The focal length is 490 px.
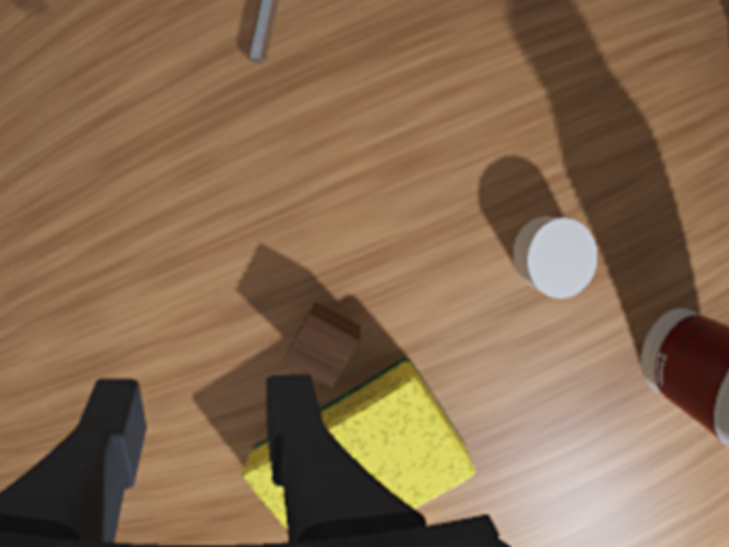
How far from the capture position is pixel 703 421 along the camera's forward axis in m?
0.180

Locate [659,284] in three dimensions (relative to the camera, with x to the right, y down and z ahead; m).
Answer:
(0.157, 0.007, 0.230)

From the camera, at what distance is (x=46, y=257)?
225mm

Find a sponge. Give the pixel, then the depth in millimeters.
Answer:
[384,440], 209 millimeters

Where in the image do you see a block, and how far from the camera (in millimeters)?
[324,344], 207 millimeters

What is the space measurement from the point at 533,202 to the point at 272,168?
0.405 feet

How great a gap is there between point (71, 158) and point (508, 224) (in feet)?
0.725

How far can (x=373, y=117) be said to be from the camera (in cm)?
21.7

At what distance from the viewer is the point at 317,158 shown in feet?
0.720

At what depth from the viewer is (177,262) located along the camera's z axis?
8.90 inches

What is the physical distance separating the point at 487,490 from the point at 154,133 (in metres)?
0.253

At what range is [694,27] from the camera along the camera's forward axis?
0.687 feet

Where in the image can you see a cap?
(556, 255)

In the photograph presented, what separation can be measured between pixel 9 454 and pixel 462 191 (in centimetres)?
31.5

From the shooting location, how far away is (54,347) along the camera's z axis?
233 millimetres

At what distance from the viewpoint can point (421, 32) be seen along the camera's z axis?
0.691 feet

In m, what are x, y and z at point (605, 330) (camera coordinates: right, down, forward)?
(0.125, 0.029, 0.233)
